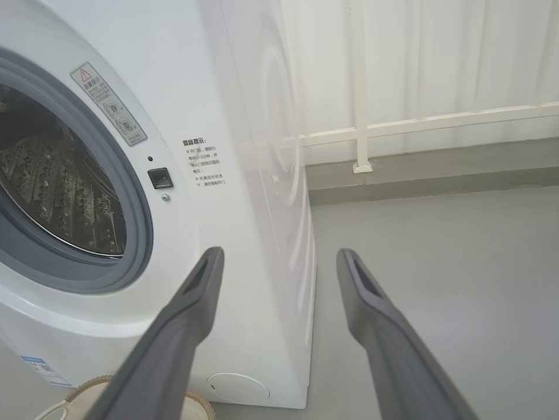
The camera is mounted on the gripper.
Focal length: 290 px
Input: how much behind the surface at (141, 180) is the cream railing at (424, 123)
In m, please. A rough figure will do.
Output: 0.66 m
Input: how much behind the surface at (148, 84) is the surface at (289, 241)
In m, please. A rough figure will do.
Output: 0.20 m
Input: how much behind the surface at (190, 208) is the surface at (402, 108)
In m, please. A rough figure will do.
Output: 0.70 m
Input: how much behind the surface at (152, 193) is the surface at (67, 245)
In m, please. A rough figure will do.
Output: 0.17 m
